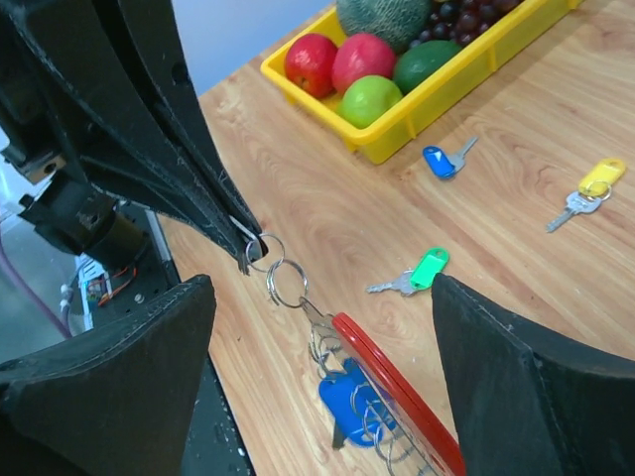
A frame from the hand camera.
**quick q: pixel <350, 145> under 80cm from the cam? Answer yes or no.**
Yes.

**What's the distance between pixel <608, 256> and pixel <410, 140>? Answer in a sentence.**
The real-world distance between pixel <608, 256> and pixel <410, 140> is approximately 23cm.

**Please estimate how far pixel <142, 40> lies from pixel <174, 236>. Answer in a sentence.**
The distance from pixel <142, 40> to pixel <174, 236> is 44cm.

**I want to know how far pixel <350, 145> is from pixel <274, 22>. Answer in a sentence.**
A straight line from pixel <350, 145> to pixel <274, 22> would be 39cm long.

**How much distance separates the camera from pixel <274, 22>? Answer in a sentence.**
The estimated depth of pixel <274, 22> from the camera is 74cm.

**Figure out whether pixel <142, 40> or pixel <608, 256> is nearer the camera. Answer in a sentence.**
Of pixel <608, 256> and pixel <142, 40>, the camera is closer to pixel <142, 40>.

